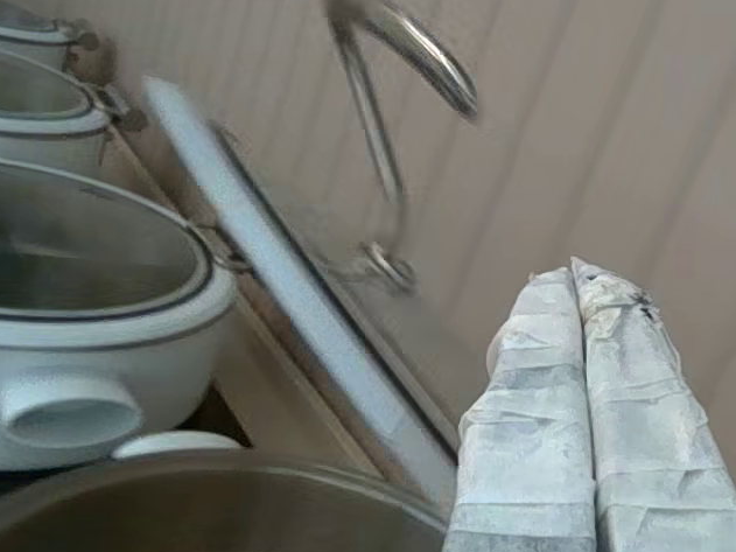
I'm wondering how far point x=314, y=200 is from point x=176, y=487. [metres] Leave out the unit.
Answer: 0.402
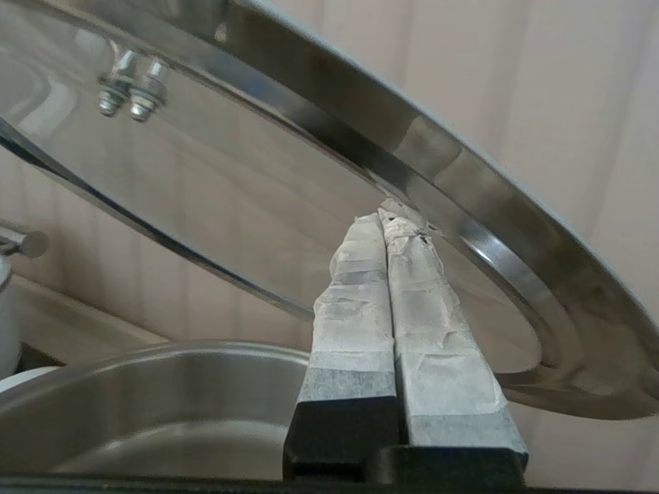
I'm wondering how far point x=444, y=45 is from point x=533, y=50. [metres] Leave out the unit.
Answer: 0.060
